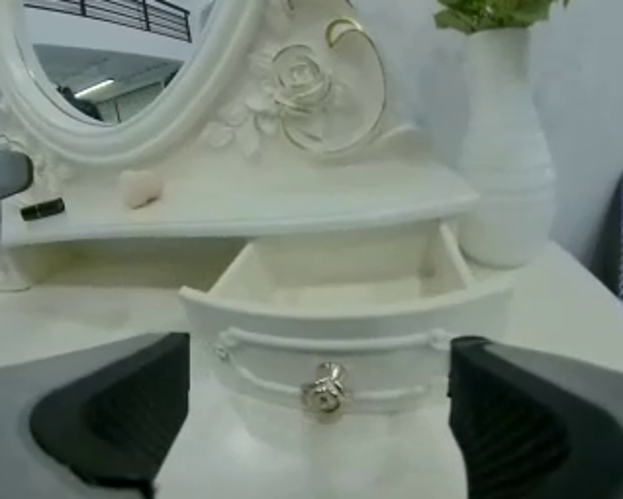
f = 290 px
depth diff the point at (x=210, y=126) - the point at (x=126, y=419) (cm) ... 24.7
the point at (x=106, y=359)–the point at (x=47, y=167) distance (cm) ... 49.9
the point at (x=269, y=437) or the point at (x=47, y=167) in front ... point at (x=269, y=437)
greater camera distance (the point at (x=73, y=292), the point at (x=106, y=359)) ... point at (x=73, y=292)
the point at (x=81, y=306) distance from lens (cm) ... 30.6
